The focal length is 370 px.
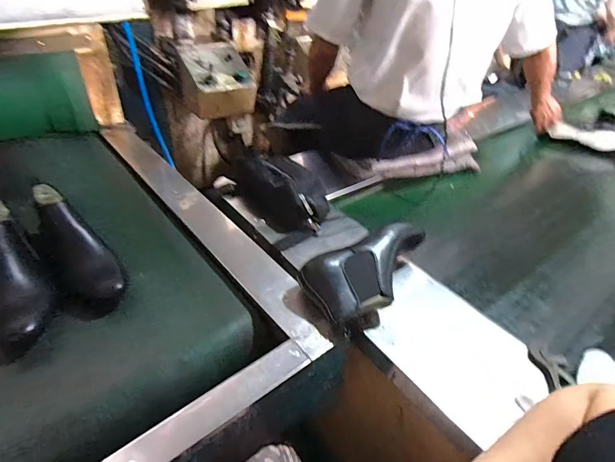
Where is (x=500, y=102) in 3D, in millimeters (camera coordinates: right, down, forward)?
(1076, -715, 2081)

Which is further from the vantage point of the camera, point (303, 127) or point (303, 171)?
point (303, 127)

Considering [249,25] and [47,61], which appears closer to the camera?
[47,61]

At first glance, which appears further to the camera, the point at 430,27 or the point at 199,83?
the point at 199,83

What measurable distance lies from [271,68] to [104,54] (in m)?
0.73

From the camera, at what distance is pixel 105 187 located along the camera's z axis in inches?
35.71

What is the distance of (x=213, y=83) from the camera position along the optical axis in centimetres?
139.9

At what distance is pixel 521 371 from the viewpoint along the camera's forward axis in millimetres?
587

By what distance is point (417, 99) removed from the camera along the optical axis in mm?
890

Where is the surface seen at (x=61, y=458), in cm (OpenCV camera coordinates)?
(-35.5, 32.8, 53.9)

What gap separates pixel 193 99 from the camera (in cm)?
149.9

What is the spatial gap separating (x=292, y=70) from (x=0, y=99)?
1.00m

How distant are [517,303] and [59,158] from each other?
3.912 feet

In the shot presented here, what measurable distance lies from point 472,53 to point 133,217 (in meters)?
0.86

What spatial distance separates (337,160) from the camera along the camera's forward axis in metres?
1.06

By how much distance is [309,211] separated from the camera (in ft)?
2.61

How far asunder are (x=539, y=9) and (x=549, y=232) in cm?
56.9

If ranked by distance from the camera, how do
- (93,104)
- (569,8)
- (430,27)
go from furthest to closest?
(569,8) → (93,104) → (430,27)

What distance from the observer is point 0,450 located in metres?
0.47

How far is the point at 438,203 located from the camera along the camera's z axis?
38.52 inches

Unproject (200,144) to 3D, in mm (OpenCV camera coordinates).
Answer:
(-543, -438, 1893)

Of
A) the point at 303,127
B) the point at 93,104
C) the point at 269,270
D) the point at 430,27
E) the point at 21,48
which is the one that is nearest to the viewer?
the point at 269,270

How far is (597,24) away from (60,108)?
2.68 meters
